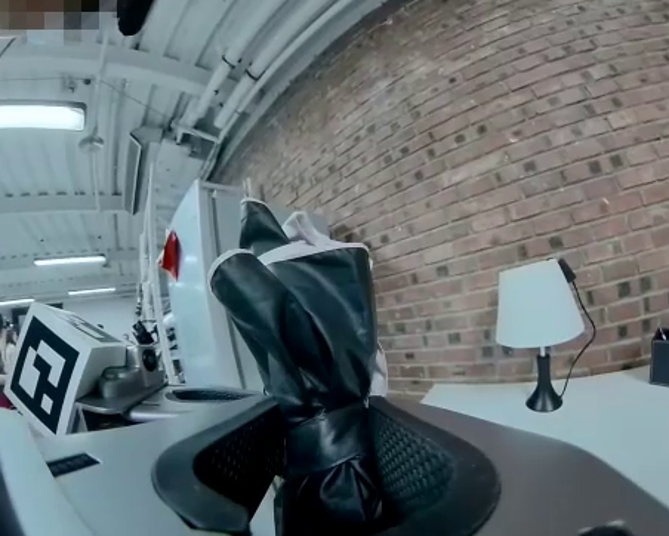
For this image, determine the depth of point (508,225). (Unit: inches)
23.0 inches
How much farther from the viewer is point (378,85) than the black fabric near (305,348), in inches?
29.9 inches
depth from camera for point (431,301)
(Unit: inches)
29.4 inches
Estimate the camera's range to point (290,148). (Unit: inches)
48.1 inches
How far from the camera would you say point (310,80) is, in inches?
44.2 inches
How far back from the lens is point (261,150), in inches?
56.3 inches
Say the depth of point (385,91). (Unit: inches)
32.6 inches
